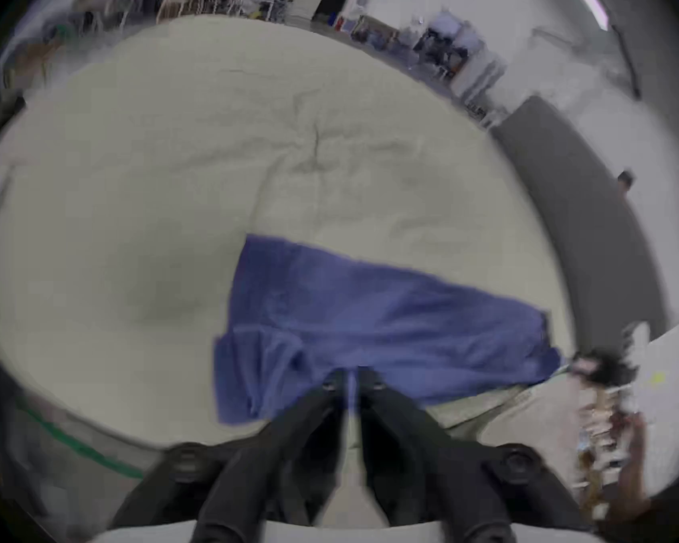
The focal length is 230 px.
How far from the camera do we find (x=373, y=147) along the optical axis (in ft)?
1.18

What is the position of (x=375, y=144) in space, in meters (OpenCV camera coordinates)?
(0.064, -0.228, 0.365)

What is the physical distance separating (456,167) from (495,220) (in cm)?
16.7

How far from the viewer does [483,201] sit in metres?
0.48

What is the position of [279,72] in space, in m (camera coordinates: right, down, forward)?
(-0.136, -0.431, 0.361)

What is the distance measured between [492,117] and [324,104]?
6.14 m

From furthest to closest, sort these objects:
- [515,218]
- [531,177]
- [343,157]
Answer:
[531,177] > [515,218] > [343,157]

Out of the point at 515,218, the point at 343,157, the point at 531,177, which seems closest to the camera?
the point at 343,157

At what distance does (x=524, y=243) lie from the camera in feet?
1.75

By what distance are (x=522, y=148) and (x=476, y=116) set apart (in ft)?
19.20

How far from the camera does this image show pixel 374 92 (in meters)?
0.49

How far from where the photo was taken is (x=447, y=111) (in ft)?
2.56

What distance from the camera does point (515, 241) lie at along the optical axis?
499mm

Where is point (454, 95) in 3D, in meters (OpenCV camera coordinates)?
(3.180, -4.950, 4.585)

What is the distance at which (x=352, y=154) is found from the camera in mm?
330

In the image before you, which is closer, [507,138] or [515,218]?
[515,218]

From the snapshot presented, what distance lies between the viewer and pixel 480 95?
13.416ft

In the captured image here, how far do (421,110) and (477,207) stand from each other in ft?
1.37

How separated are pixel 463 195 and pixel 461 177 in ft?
0.27

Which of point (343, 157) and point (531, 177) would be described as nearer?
point (343, 157)

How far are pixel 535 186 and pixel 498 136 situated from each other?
49.1 centimetres

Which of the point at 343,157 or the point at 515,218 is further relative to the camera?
the point at 515,218

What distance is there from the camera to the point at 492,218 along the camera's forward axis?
47.1cm
